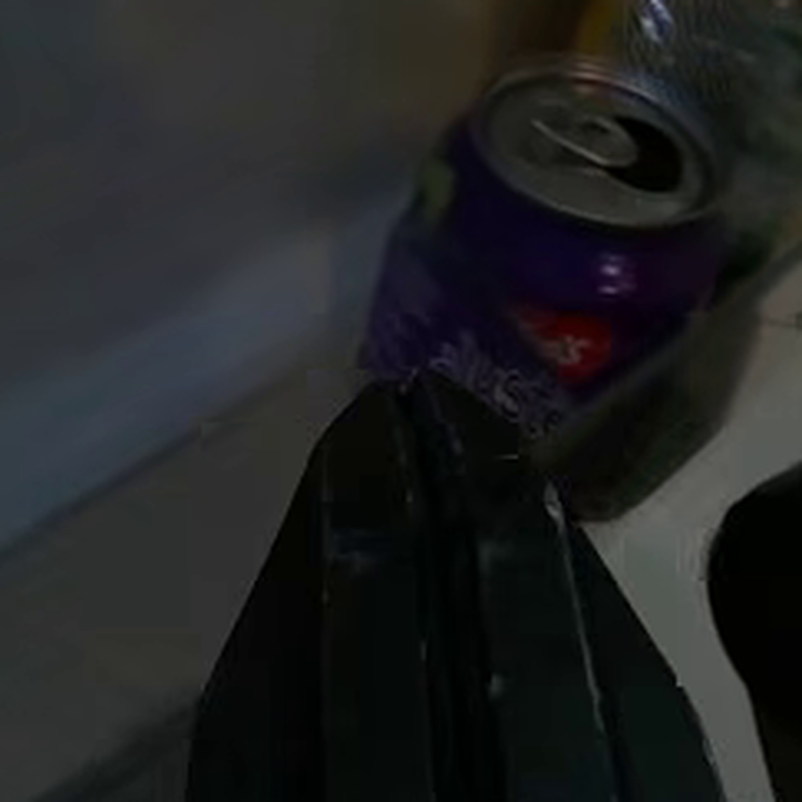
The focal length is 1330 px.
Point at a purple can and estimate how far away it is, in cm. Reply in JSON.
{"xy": [559, 239], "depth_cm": 24.3}
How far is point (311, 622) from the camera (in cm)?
8.0
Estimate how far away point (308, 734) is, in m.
0.07
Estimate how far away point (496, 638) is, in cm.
7.7
